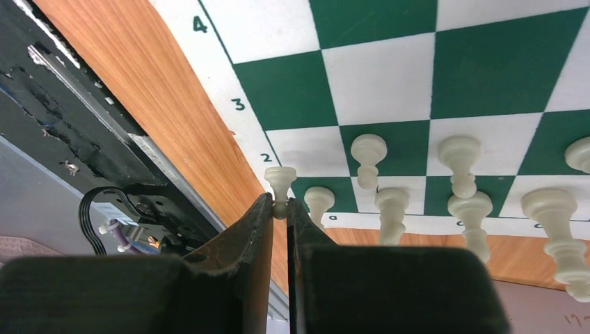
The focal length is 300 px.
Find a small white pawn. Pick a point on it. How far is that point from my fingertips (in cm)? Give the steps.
Where the fingertips would meet: at (280, 201), depth ≈ 14.9 cm
Small white pawn: at (369, 146), depth ≈ 13.2 cm
Forward = object depth - fingertip depth = 13.2 - 14.9 = -1.7 cm
Right of the fingertips ≈ 4.0 cm
Down from the fingertips ≈ -2.6 cm
Straight-line distance = sqrt(forward^2 + right^2 + down^2) = sqrt((-1.7)^2 + 4.0^2 + (-2.6)^2) = 5.1 cm
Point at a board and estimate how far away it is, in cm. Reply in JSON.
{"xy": [322, 71], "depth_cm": 11.3}
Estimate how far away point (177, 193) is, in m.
0.223
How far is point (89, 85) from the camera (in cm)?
15.1
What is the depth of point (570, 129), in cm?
10.8
